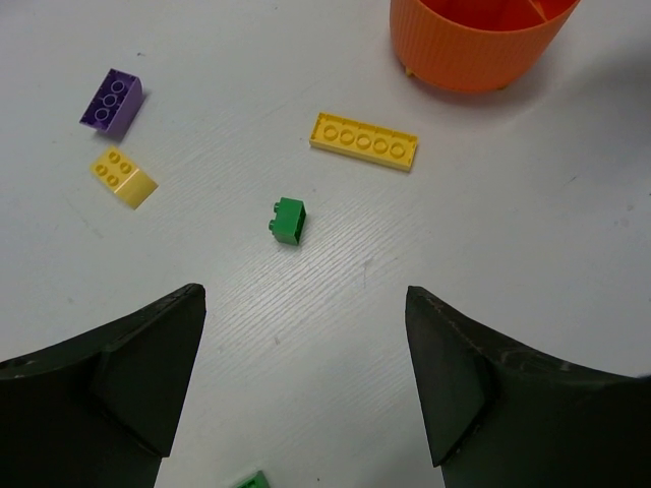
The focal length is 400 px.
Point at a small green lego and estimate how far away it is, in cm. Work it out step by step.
Pixel: (286, 228)
Edges: (275, 217), (302, 224)
Apparent size = √((302 − 275)² + (224 − 217)²) = 28 px
Actual size ≈ 2.3 cm
Depth = focal length × actual size / apparent size = 400 × 2.3 / 28 = 32.9 cm
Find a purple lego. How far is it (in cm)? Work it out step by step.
Pixel: (112, 111)
Edges: (100, 131), (131, 75)
Apparent size = √((131 − 100)² + (131 − 75)²) = 64 px
Actual size ≈ 6.3 cm
Depth = focal length × actual size / apparent size = 400 × 6.3 / 64 = 39.4 cm
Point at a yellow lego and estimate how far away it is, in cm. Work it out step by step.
Pixel: (390, 147)
Edges: (315, 128), (413, 154)
Apparent size = √((413 − 315)² + (154 − 128)²) = 101 px
Actual size ≈ 9.4 cm
Depth = focal length × actual size / apparent size = 400 × 9.4 / 101 = 37.2 cm
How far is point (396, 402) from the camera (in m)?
0.32
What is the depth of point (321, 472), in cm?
31.0
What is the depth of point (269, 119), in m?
0.39
